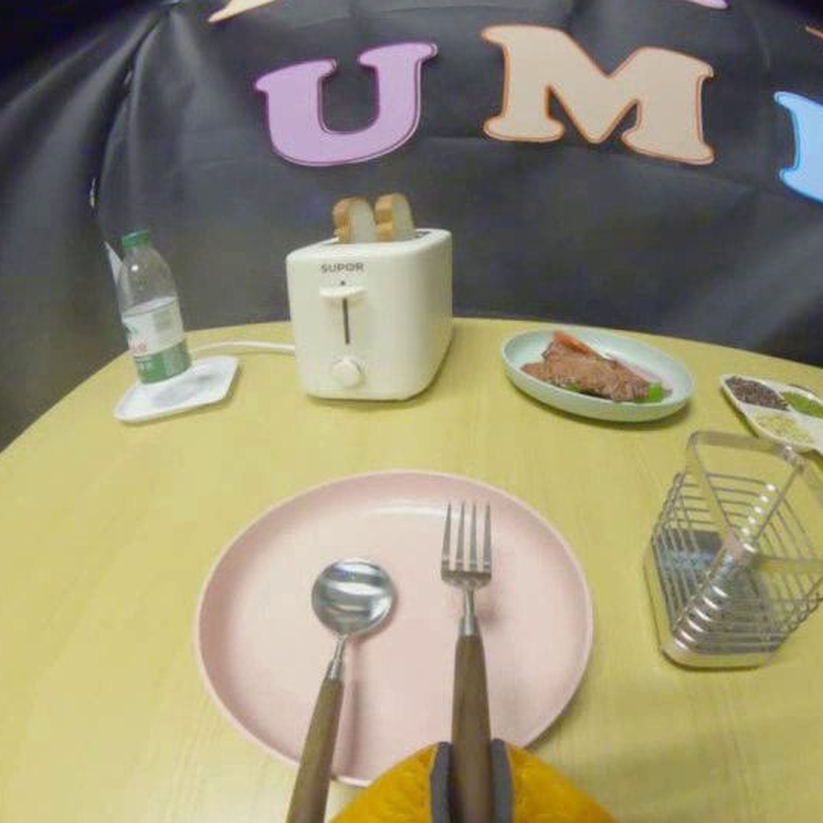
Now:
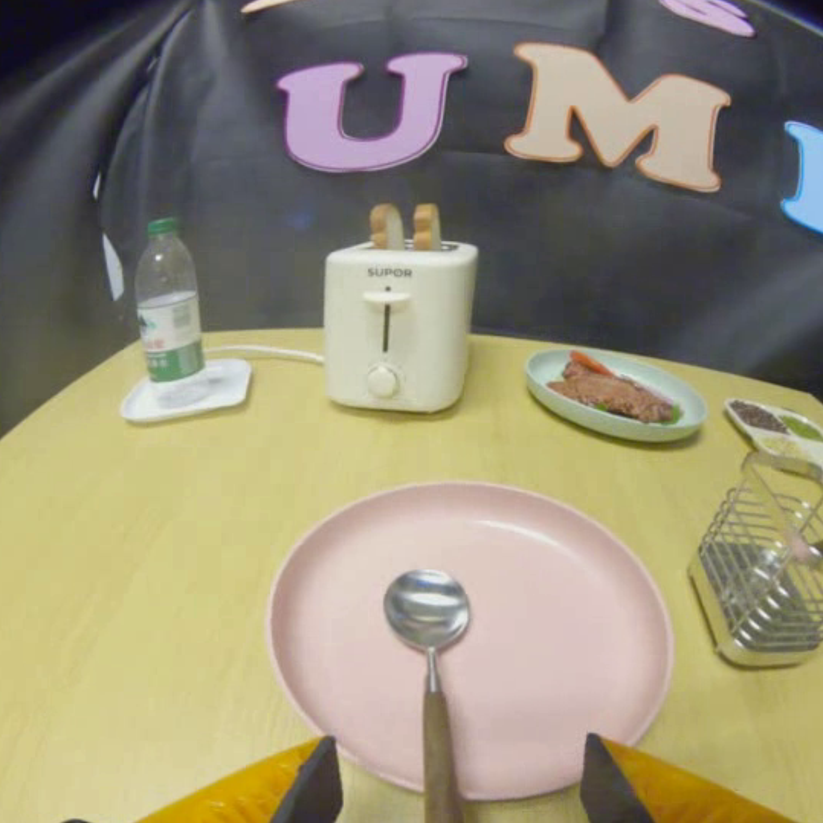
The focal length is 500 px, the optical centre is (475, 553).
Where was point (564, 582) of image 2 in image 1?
[497, 572]
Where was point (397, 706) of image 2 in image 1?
[312, 691]
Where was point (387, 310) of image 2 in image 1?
[344, 304]
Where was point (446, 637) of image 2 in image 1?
[365, 626]
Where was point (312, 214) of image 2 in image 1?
[303, 208]
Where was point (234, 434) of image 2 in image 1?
[216, 429]
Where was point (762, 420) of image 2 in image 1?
[760, 397]
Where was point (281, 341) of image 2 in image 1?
[272, 334]
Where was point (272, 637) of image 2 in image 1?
[203, 624]
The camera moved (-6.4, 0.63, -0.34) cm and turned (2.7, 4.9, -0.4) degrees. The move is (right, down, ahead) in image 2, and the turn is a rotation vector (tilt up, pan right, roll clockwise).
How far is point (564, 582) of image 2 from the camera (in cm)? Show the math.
In image 1: (497, 572)
Lens distortion: small
With the camera's turn undone = (497, 572) rotated by (-2.7, -4.9, 0.4) degrees = (454, 596)
Shift in x = 454 - 564 = -110 px
Pixels from centre = 454 - 475 = -21 px
Depth = (focal length × move right - pixels from centre × move ahead) / shift = (500 × (-6.4) - (-21) × (-0.34)) / (-110) = (-3200 - 7.14) / (-110) = -3207.14 / (-110) = 29.2 cm
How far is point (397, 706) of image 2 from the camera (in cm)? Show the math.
In image 1: (312, 691)
Lens distortion: too large to triangulate
Depth ≈ 22.1 cm
